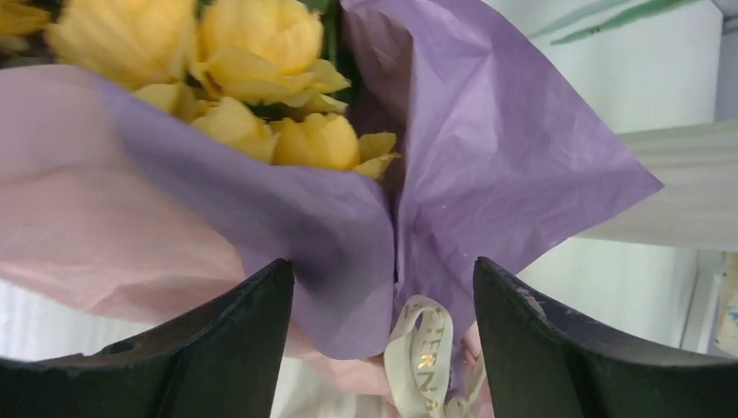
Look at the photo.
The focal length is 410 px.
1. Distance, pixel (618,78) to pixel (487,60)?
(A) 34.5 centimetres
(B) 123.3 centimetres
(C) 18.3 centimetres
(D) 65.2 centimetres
(A) 34.5 centimetres
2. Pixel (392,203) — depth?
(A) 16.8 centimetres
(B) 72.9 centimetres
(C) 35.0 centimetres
(A) 16.8 centimetres
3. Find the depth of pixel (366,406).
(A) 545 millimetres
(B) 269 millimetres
(B) 269 millimetres
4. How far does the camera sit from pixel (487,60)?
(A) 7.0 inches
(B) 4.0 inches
(A) 7.0 inches
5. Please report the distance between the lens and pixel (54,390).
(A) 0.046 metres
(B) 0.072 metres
(A) 0.046 metres
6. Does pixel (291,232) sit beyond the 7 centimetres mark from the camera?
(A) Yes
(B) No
(A) Yes
